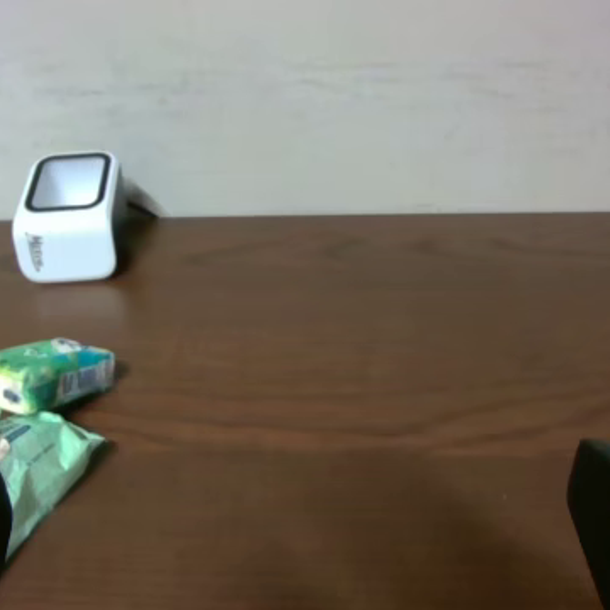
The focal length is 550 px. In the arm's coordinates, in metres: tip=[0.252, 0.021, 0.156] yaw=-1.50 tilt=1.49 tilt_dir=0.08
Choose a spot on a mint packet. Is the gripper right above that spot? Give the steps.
Mint packet: pixel (38, 448)
Where the gripper would land: below the picture
Error right in the picture ≈ -0.132 m
Error up in the picture ≈ 0.147 m
Picture right, in the arm's axes = (cos(yaw), sin(yaw)) = (cos(-1.50), sin(-1.50)) = (0.071, -0.997)
Picture up, in the arm's axes = (-sin(yaw), cos(yaw)) = (0.997, 0.071)
Move = error right · picture right + error up · picture up = -0.132 · (0.071, -0.997) + 0.147 · (0.997, 0.071) = (0.137, 0.142) m
Target = tip + move = (0.252, 0.021) + (0.137, 0.142) = (0.389, 0.163) m
Length of the move = √(0.137² + 0.142²) = 0.197 m
Lined up (within 0.02 m)? 0.197 ≥ 0.02, so no
